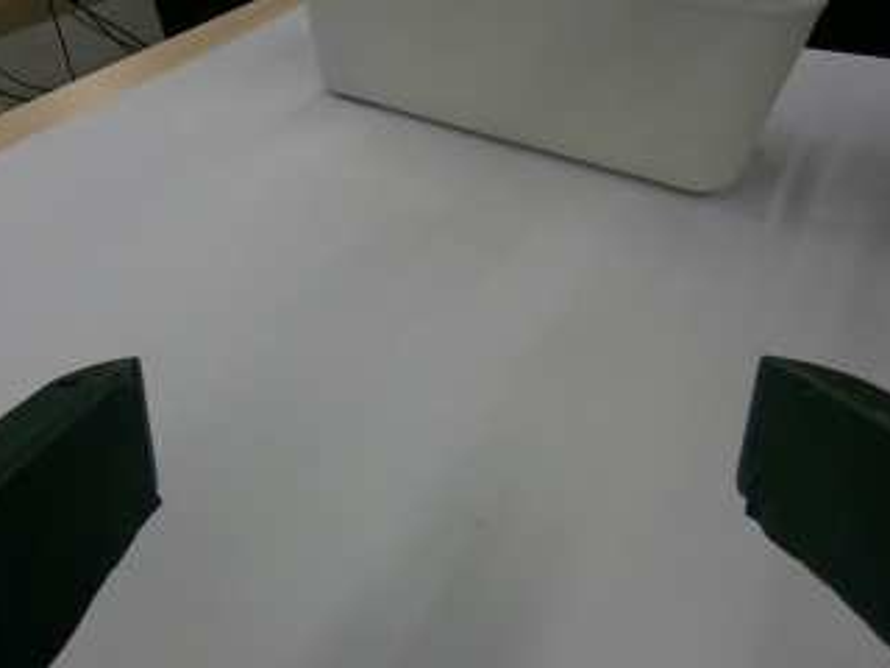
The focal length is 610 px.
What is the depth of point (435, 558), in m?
0.186
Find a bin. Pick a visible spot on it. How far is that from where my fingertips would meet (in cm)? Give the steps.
Where the fingertips would meet: at (449, 374), depth: about 11.4 cm
Bin: at (560, 76), depth: about 30.8 cm
Ahead = object depth - fingertip depth = 30.8 - 11.4 = 19.4 cm
Right of the fingertips: about 7.4 cm
Down from the fingertips: about -14.0 cm
Total distance = sqrt(ahead^2 + right^2 + down^2) = sqrt(19.4^2 + 7.4^2 + (-14.0)^2) = 25.0 cm
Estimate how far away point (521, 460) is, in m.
0.210
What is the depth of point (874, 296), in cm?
26.4
